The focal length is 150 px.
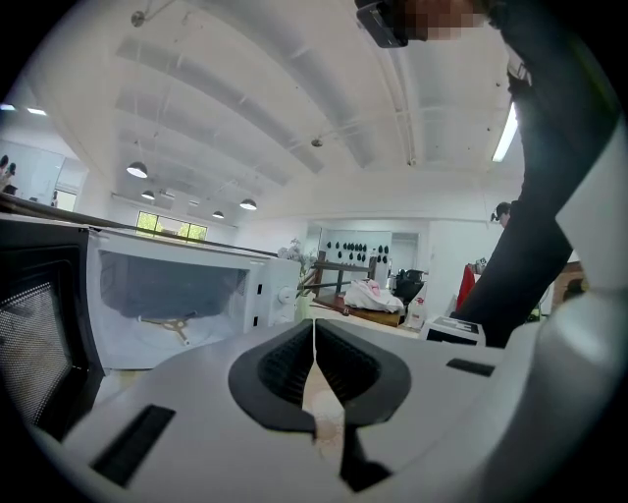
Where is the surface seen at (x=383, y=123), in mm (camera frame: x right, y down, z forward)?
(1250, -2250, 2056)

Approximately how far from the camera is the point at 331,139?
2.729 metres

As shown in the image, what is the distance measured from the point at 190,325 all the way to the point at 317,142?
2666 mm

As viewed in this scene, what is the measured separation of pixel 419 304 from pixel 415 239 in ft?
7.576

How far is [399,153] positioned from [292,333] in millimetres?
3769

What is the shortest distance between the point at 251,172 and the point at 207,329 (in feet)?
15.610

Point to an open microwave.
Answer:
[167,294]

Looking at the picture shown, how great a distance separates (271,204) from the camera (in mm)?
4963

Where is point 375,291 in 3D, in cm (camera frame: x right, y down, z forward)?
(46.5, 32.1, 105.0)

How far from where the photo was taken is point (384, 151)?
273.1 centimetres

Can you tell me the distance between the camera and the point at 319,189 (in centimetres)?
397.7

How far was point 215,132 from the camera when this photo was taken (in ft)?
8.377

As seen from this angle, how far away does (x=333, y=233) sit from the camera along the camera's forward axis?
5.577 meters

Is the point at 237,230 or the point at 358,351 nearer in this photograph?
the point at 358,351

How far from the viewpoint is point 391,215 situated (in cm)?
293.9

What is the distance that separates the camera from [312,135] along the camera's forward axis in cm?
274.2

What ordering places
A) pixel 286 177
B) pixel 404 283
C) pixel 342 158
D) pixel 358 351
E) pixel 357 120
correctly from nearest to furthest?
pixel 358 351
pixel 404 283
pixel 357 120
pixel 342 158
pixel 286 177
